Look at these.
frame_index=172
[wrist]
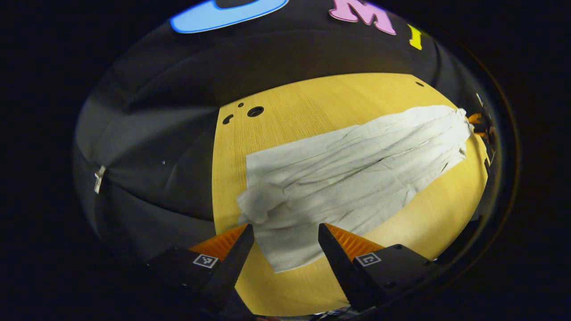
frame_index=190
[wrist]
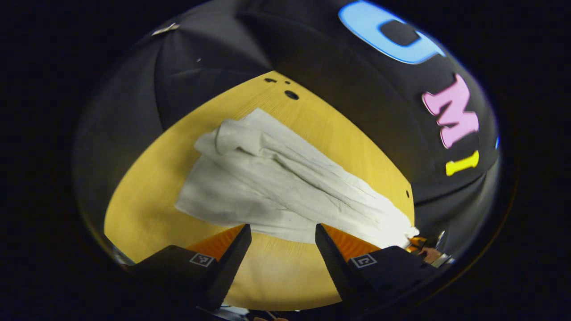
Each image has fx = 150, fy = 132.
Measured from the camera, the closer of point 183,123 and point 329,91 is point 183,123.
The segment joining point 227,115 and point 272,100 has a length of 0.16 meters.
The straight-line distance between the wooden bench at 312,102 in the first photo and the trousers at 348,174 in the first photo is 0.27 meters.
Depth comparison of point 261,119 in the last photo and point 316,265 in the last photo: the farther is point 261,119 in the last photo.
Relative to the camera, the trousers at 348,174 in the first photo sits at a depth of 0.23 meters.
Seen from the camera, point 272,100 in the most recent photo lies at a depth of 0.36 meters.
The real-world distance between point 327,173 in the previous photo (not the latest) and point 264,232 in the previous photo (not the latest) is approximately 0.15 meters.
